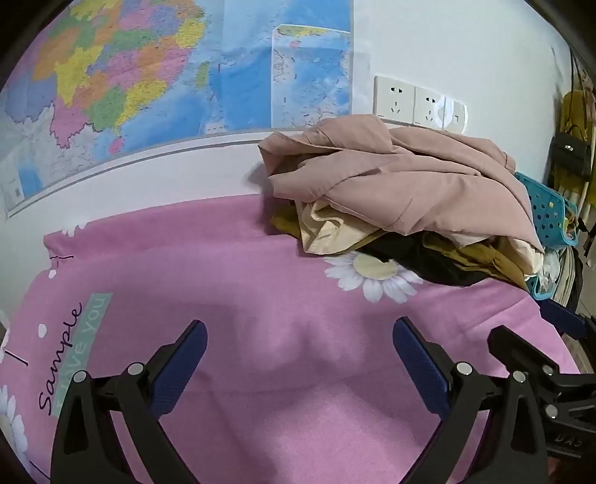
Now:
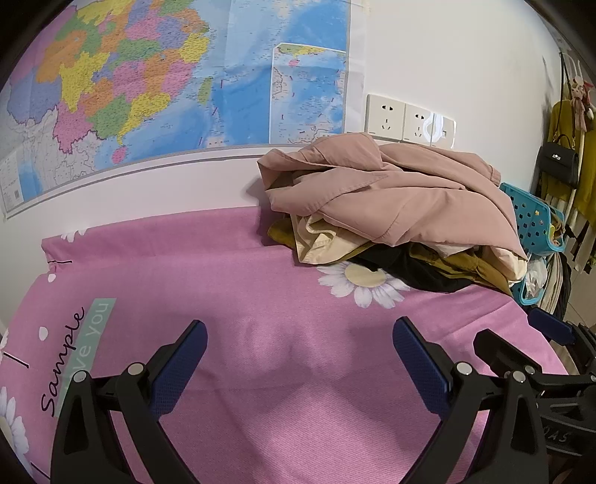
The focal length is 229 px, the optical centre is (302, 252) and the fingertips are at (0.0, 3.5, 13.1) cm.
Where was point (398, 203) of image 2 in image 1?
[411, 188]
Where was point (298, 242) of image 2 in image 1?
[303, 231]
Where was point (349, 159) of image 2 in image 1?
[356, 141]
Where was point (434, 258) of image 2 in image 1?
[449, 249]
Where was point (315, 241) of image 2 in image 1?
[321, 229]
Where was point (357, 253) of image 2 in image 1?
[366, 242]
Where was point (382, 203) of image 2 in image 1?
[393, 188]
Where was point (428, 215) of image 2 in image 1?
[442, 202]
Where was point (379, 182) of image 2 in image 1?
[389, 165]
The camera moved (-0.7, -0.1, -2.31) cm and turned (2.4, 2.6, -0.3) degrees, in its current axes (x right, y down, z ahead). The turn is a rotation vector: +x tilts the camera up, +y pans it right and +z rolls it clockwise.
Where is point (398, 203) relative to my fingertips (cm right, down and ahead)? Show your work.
Same point in image 1: (411, 188)
Lens distortion: too large to triangulate
Depth by eye ~ 26.0 cm
Right of the camera ~ 11.9 cm
Down from the camera ~ -6.1 cm
Offset = (right, down, depth) - fingertips = (11.9, -6.1, 26.0) - (0.0, 3.5, 13.1) = (11.9, -9.6, 12.9) cm
Between the fingers? no
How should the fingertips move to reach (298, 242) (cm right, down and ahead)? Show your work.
Same point in image 1: (303, 231)
Lens distortion: small
With the camera's turn undone = (303, 231) rotated by (-2.4, -2.6, 0.3) degrees = (293, 241)
Disparity in x = 293 - 298 = -5 px, too small to triangulate
Depth by eye ~ 31.9 cm
Right of the camera = (x - centre x) * depth / focal length = (298 - 302) * 31.9 / 229 = -0.6 cm
Down from the camera = (y - centre y) * depth / focal length = (242 - 252) * 31.9 / 229 = -1.4 cm
Offset = (right, down, depth) - fingertips = (-0.6, -1.4, 31.9) - (0.0, 3.5, 13.1) = (-0.6, -4.9, 18.8) cm
Between the fingers? no
